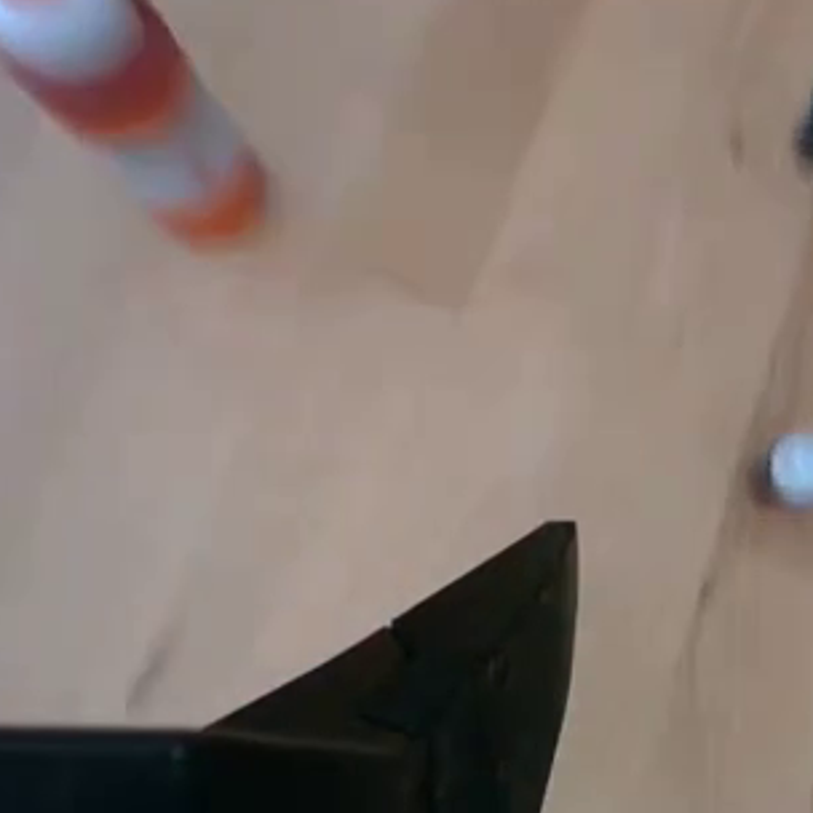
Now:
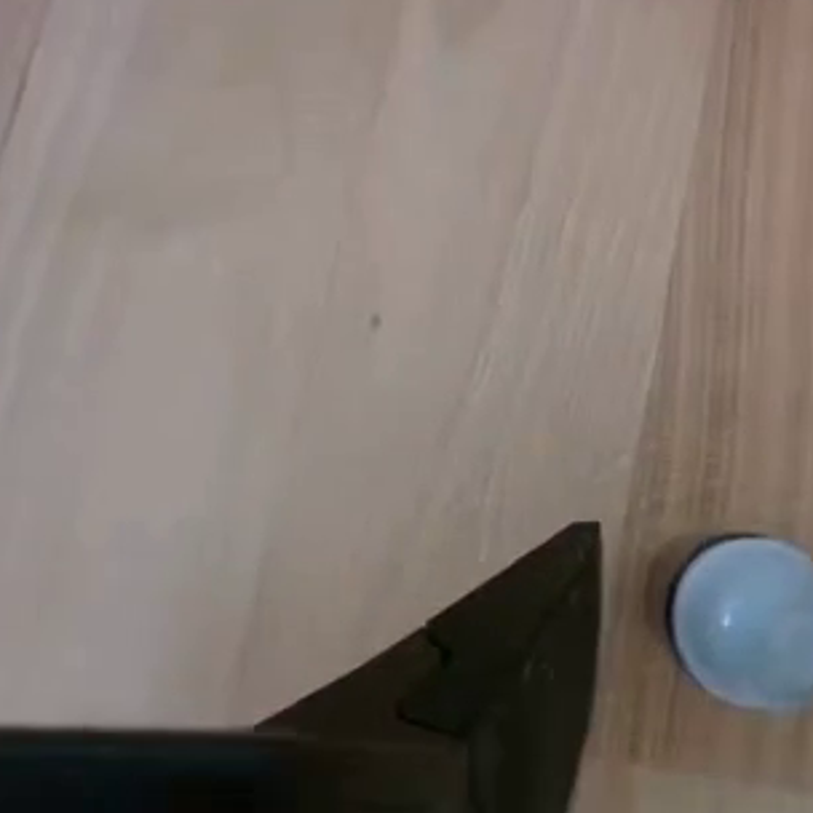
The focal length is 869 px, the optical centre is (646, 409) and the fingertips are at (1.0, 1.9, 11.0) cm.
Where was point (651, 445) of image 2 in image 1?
[765, 390]
